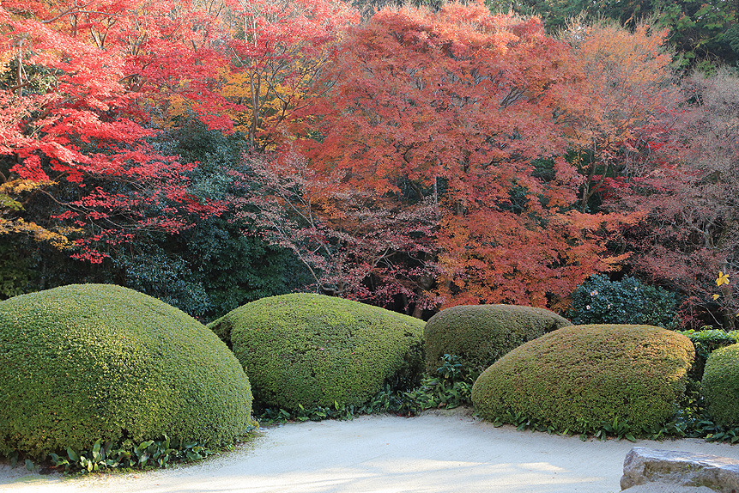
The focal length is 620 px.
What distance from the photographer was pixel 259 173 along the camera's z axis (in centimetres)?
1073

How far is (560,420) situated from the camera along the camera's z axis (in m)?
5.50

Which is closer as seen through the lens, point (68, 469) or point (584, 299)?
point (68, 469)

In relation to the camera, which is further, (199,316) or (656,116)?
(656,116)

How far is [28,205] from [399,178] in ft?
21.8

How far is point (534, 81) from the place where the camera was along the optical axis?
439 inches

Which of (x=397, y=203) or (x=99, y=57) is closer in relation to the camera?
(x=99, y=57)

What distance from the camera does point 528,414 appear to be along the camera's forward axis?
5668 millimetres

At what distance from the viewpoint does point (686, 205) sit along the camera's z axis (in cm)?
1227

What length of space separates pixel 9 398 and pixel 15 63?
7.33 meters

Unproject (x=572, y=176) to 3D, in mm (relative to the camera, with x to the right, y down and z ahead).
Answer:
(3875, -1340, 11745)

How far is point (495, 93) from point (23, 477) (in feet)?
30.4

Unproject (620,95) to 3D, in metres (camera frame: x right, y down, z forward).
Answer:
(5.87, -3.52, 14.29)

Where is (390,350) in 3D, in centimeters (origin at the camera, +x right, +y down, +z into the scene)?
(23, 117, 697)

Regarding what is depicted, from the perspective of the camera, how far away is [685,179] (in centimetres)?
1210

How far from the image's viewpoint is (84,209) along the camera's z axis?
10266 millimetres

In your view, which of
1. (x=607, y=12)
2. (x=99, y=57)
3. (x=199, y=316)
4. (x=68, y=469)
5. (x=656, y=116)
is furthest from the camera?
(x=607, y=12)

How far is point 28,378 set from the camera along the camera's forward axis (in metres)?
4.31

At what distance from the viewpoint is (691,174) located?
40.7 ft

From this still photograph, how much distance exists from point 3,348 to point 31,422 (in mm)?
576

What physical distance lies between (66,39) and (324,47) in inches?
202

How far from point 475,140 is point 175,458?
24.7 feet

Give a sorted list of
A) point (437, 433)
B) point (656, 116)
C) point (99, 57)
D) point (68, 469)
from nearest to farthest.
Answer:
1. point (68, 469)
2. point (437, 433)
3. point (99, 57)
4. point (656, 116)
